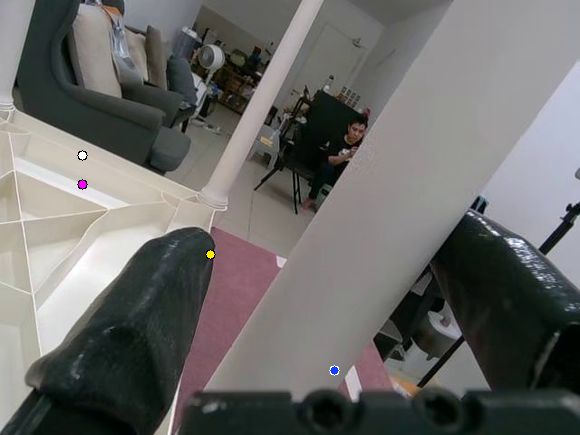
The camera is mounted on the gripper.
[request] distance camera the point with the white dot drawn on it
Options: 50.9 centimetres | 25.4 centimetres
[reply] 50.9 centimetres
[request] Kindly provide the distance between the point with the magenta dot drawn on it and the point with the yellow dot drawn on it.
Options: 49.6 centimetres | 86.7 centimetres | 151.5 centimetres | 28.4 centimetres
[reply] 49.6 centimetres
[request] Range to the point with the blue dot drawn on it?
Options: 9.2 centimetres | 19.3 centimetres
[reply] 9.2 centimetres
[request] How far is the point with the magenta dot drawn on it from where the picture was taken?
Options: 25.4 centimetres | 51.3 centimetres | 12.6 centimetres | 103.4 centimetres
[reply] 51.3 centimetres
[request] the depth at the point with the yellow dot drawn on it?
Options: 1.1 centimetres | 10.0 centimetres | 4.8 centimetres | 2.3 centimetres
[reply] 10.0 centimetres
